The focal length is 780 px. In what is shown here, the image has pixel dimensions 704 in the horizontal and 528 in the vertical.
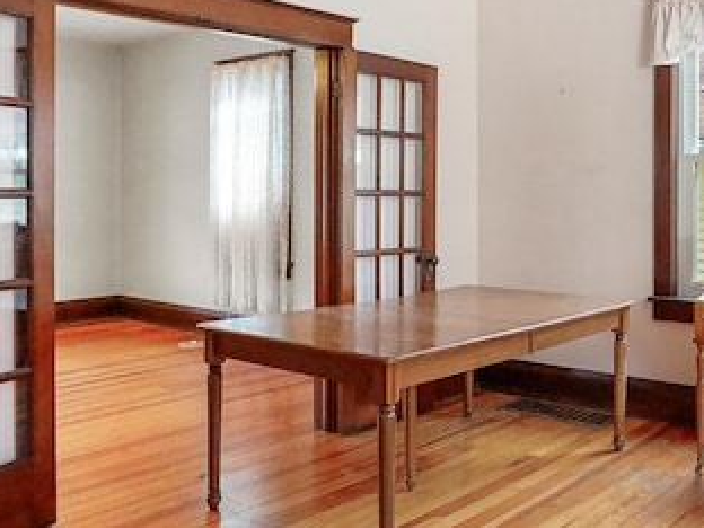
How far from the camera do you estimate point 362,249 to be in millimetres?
4533

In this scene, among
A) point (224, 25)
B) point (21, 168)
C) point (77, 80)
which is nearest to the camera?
point (21, 168)

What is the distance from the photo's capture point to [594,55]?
178 inches

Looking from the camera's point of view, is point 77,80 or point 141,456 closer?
point 141,456

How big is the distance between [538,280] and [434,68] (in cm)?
149

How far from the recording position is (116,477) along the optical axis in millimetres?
3772

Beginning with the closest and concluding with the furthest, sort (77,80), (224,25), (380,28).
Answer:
(224,25)
(380,28)
(77,80)

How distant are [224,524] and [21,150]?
5.31ft

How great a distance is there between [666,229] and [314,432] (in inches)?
88.9

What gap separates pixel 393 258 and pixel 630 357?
1.51 m

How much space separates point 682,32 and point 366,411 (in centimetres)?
272

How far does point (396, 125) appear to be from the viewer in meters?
4.68

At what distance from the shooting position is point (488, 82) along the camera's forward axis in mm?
5067

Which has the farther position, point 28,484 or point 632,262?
point 632,262

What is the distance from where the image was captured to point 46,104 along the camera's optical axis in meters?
3.12

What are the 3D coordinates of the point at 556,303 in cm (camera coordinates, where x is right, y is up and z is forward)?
(99, -19, 372)

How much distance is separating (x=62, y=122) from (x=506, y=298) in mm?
5655

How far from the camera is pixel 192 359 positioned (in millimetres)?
6251

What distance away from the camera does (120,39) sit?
795 centimetres

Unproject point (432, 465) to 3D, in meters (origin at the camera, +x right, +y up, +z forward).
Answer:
(0.39, -0.95, 3.76)

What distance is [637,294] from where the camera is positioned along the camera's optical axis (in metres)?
4.44

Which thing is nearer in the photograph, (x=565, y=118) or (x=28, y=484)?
(x=28, y=484)

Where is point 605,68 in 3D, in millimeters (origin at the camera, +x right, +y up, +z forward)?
(1527, 1173, 4490)
